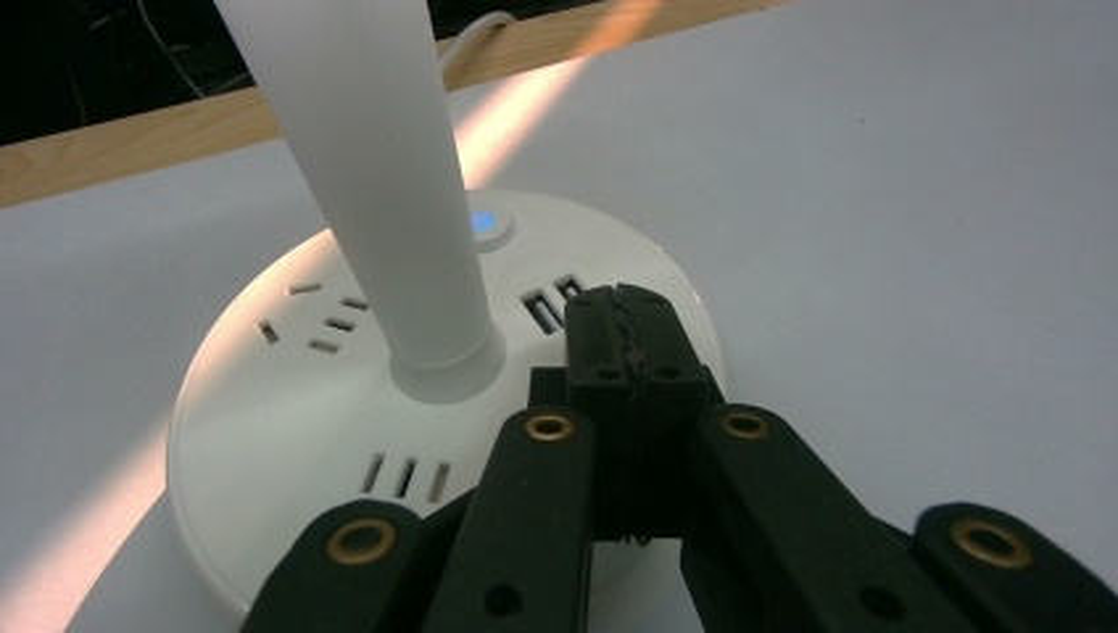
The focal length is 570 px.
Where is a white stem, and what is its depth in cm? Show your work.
Position in the image: (383, 199)
Opposite edges: (319, 210), (455, 145)
Size in the image = sqrt((455 - 319)**2 + (210 - 145)**2) = 151 px
Real size ~ 2.2 cm
Distance from the camera = focal length * real size / size in the image = 570 * 2.2 / 151 = 8.3 cm
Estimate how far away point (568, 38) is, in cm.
32.4
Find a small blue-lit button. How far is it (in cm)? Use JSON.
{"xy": [489, 225], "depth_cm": 14.5}
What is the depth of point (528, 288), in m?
0.133
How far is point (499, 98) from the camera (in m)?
0.247
